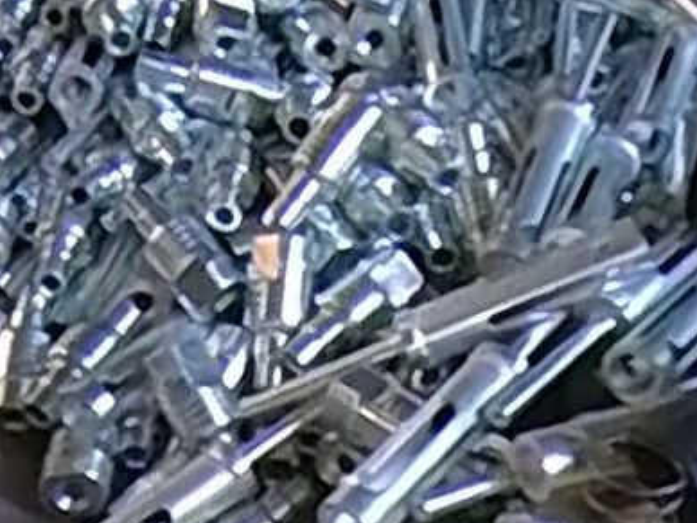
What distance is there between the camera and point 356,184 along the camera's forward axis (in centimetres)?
44.0

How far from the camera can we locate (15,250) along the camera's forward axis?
1.535 ft

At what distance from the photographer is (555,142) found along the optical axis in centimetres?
43.8

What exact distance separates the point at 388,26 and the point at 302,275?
4.19 inches

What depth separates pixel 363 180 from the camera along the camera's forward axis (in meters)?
0.441

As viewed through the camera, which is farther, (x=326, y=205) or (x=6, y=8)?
(x=6, y=8)

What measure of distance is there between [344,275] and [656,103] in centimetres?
13.3

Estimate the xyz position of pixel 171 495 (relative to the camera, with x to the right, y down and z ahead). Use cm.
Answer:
(-5.2, 6.9, 38.1)

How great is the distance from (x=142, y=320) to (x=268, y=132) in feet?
0.297

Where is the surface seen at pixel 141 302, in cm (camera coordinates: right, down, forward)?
(-7.2, 1.4, 44.7)

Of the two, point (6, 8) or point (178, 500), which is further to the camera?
point (6, 8)

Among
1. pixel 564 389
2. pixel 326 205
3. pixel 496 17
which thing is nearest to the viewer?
pixel 564 389

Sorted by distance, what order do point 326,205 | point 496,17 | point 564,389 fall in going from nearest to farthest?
point 564,389
point 326,205
point 496,17

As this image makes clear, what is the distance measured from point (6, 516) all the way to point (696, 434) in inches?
8.25

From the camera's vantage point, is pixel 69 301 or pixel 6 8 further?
pixel 6 8

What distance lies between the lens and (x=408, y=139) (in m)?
0.441

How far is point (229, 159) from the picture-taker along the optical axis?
45.9 cm

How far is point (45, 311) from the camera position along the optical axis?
44.9 centimetres

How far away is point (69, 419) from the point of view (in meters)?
0.400

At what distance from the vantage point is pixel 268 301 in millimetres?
426

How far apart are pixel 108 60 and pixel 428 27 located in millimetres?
119

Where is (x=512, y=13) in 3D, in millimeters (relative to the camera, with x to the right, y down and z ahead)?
(68, -103, 547)

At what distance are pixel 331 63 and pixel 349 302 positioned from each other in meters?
0.110
